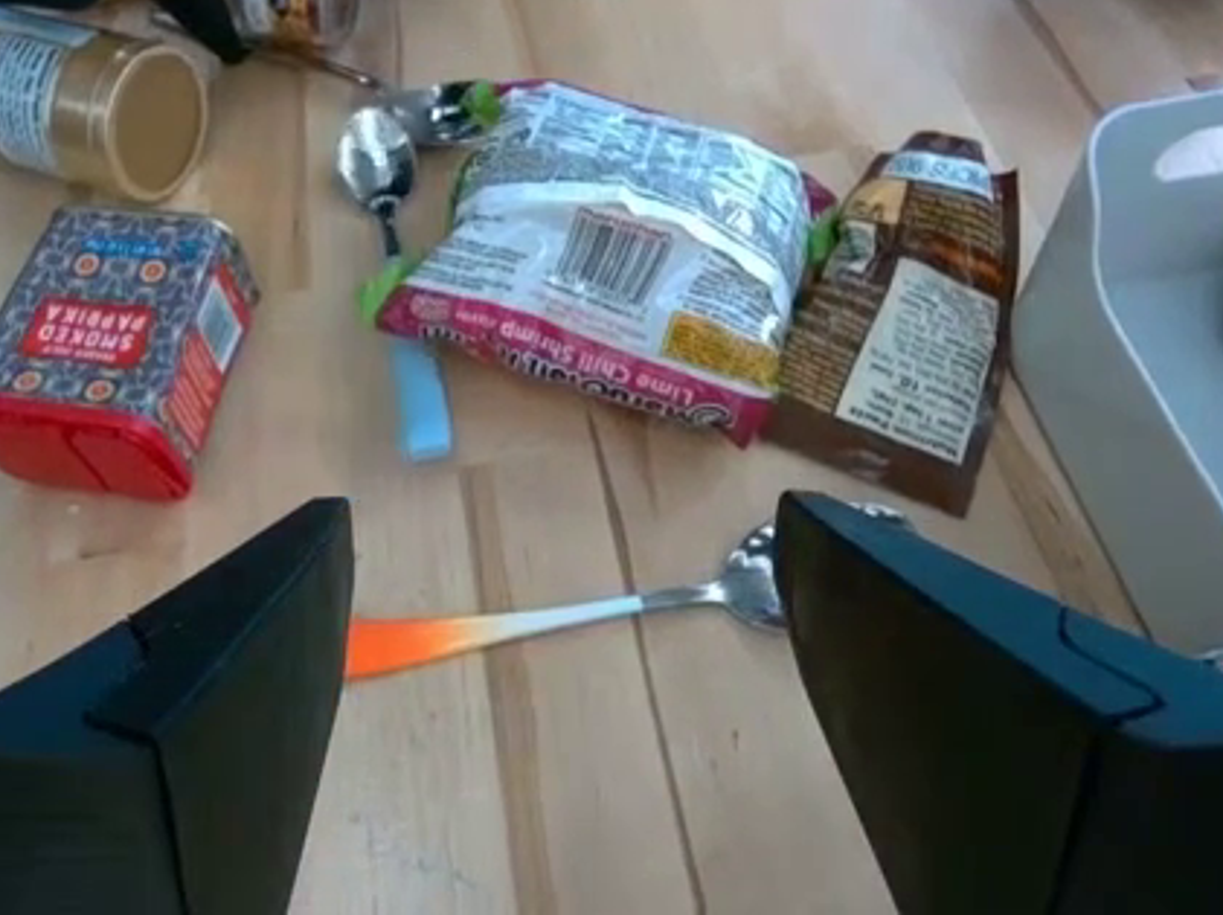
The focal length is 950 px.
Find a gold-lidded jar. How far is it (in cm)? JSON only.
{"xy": [39, 85], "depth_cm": 33.4}
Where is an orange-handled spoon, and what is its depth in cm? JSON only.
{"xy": [559, 623], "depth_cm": 27.1}
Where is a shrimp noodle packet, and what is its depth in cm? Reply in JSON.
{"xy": [602, 251], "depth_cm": 28.1}
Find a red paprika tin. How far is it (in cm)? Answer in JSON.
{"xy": [108, 350], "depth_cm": 28.0}
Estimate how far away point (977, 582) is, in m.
0.08
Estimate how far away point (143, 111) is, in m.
0.34
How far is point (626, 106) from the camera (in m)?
0.32
